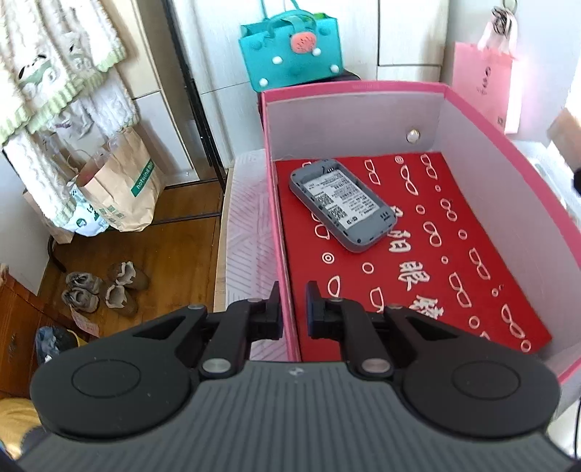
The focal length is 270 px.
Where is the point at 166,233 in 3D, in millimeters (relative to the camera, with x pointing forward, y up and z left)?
(1182, -42, 612)

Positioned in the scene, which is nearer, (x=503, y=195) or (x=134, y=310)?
(x=503, y=195)

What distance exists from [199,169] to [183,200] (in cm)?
17.6

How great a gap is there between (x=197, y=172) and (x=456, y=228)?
1272 mm

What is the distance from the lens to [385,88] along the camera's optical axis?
0.821 feet

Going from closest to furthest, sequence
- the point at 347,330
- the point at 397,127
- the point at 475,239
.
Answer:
the point at 347,330 < the point at 475,239 < the point at 397,127

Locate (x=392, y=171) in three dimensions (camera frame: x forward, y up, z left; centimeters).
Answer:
(27.9, 5.7, -10.5)

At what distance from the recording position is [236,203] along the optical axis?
28.1cm

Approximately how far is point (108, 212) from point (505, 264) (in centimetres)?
112.2

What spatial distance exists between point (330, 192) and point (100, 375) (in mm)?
227

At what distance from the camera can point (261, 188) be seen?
29.8cm

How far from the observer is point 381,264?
8.49 inches

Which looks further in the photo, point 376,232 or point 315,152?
point 315,152

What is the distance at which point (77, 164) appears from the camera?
1.06m

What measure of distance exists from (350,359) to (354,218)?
0.586 ft

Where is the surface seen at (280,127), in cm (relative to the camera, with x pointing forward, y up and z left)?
(27.2, 10.1, 1.6)

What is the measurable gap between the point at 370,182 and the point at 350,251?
0.09 metres

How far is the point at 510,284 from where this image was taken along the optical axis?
189mm

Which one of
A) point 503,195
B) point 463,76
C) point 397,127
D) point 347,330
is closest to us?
point 347,330

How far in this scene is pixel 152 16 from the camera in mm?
732

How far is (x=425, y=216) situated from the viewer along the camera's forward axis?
0.815 ft

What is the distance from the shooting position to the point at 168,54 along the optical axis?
2.954ft

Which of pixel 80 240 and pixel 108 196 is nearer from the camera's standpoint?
pixel 108 196
